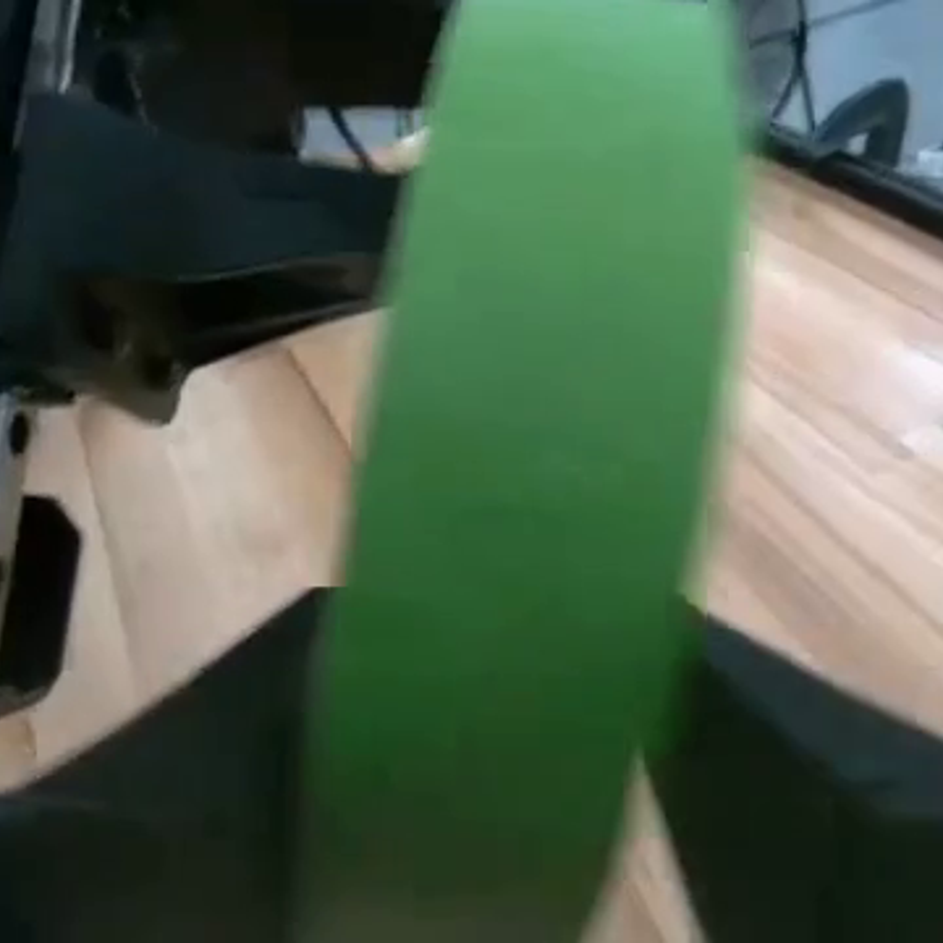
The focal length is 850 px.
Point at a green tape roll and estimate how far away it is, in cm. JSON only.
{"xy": [504, 643], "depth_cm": 6.9}
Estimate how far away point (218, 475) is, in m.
0.466
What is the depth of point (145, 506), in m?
0.457
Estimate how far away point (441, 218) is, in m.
0.068
